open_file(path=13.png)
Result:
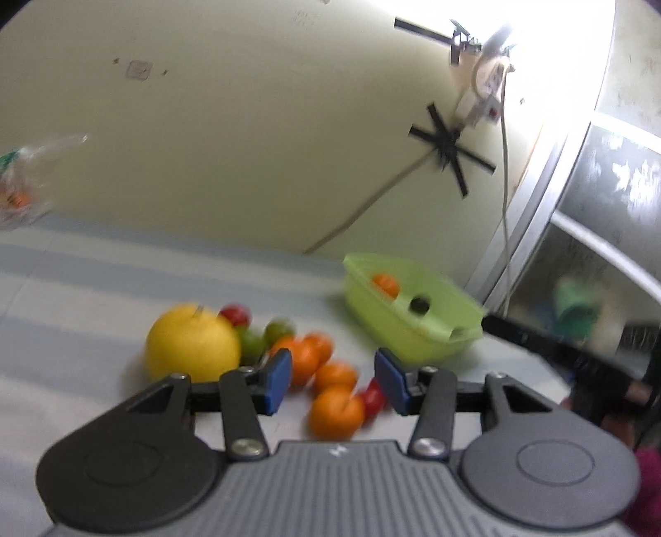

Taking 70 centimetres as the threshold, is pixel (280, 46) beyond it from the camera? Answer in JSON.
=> {"result": false}
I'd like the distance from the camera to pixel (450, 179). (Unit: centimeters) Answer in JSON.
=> {"result_cm": 54.2}
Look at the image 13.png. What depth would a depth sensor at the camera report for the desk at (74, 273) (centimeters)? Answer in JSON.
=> {"result_cm": 23.2}
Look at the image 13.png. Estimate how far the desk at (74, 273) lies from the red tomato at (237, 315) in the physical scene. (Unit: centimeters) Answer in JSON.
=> {"result_cm": 19.1}
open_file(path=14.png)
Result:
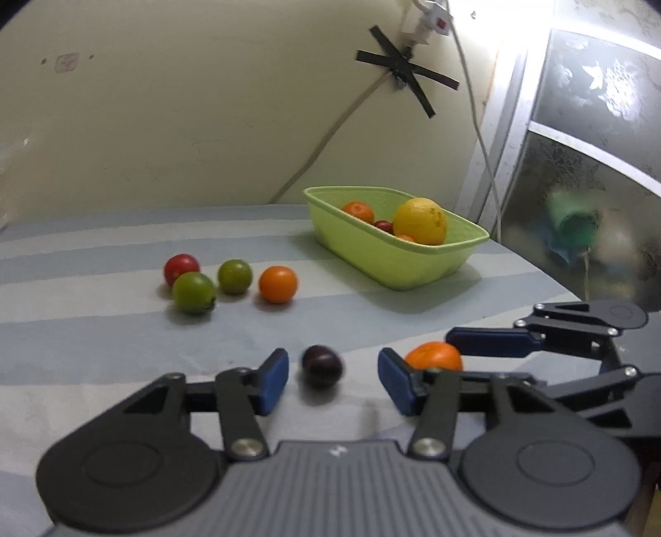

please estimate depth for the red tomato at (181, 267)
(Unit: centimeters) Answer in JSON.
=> {"result_cm": 20.9}
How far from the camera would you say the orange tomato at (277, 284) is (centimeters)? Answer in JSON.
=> {"result_cm": 22.3}
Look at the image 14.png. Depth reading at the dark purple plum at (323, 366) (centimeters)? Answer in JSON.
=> {"result_cm": 16.0}
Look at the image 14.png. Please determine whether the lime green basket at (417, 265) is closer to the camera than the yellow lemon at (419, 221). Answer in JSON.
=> {"result": true}
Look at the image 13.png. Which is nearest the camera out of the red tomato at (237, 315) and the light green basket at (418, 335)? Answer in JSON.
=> {"result": "red tomato"}
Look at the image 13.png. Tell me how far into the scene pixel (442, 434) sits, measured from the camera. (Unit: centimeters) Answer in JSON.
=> {"result_cm": 6.4}
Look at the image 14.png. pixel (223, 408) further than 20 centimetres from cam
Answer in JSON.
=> {"result": false}
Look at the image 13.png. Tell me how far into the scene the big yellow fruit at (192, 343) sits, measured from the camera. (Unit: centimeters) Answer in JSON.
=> {"result_cm": 16.7}
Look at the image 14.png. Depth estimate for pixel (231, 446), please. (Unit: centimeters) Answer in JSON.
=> {"result_cm": 5.9}
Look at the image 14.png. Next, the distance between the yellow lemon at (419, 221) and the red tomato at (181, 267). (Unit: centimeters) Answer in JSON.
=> {"result_cm": 24.0}
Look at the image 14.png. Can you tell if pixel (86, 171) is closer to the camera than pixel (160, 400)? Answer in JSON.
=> {"result": false}
